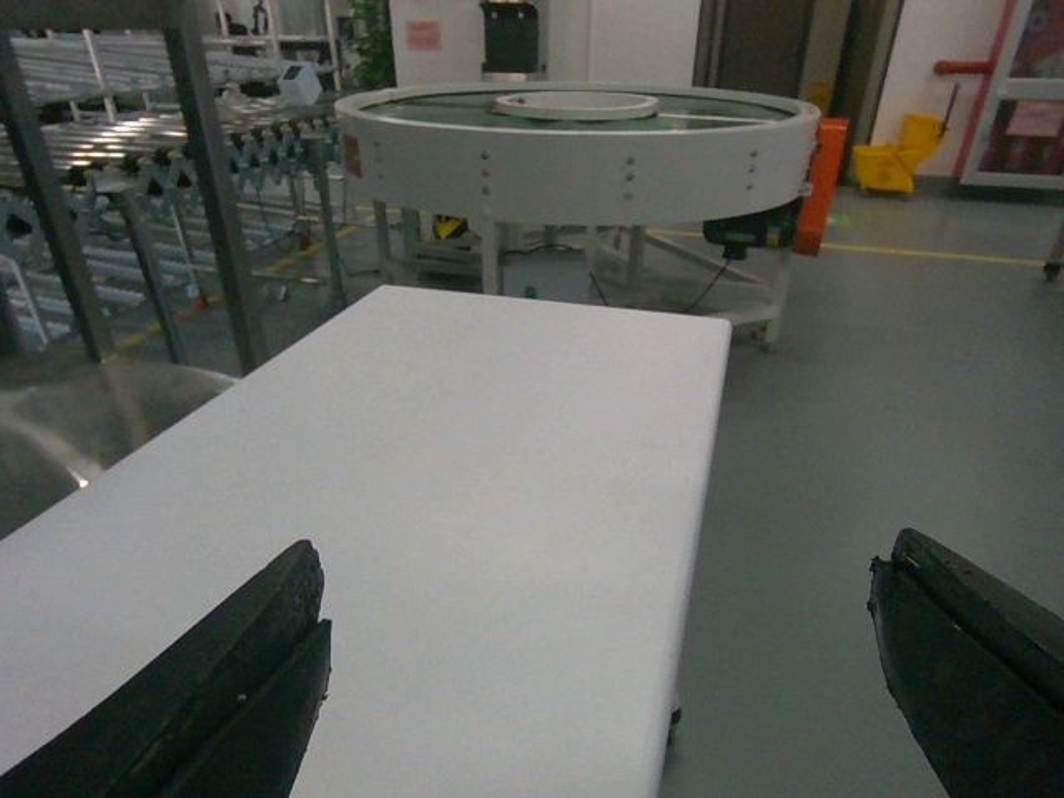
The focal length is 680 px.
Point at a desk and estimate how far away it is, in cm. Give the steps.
Pixel: (464, 484)
Edge pixels: (41, 516), (692, 571)
Size in the image = √((692 - 41)² + (571 - 516)²) = 653 px
Physical size ≈ 48.4 cm
Depth = focal length × physical size / size in the image = 680 × 48.4 / 653 = 50.4 cm
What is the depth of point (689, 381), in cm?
69.6
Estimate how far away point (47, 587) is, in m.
0.443
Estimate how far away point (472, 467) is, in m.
0.563
